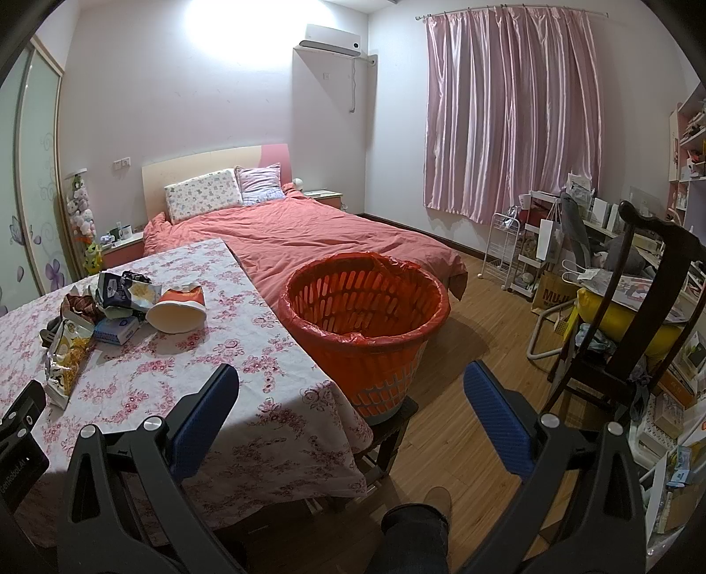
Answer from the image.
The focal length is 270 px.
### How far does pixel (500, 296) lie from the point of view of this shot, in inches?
approx. 72.0 inches

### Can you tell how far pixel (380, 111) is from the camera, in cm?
approx. 278.3 centimetres

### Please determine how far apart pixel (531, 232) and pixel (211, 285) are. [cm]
approx. 205.6 centimetres

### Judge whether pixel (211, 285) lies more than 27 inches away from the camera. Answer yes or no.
no

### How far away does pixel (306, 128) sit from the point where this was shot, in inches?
approx. 100.0 inches

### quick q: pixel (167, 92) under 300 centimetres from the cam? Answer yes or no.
yes

